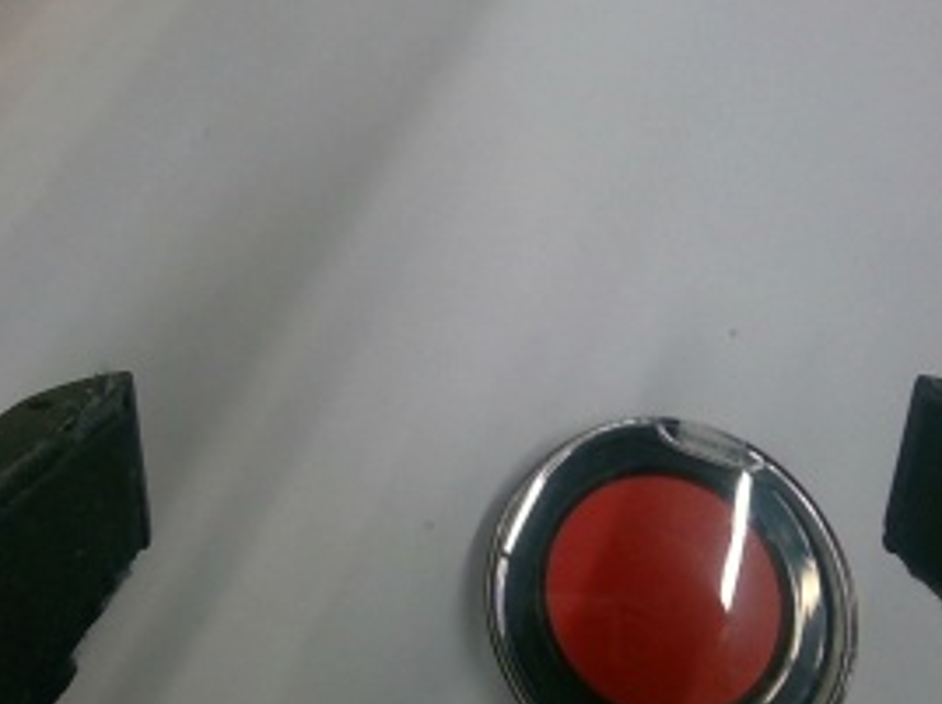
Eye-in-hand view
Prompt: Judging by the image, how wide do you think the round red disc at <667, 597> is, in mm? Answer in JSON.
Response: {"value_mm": 40}

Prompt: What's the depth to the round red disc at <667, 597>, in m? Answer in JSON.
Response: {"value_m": 0.130}

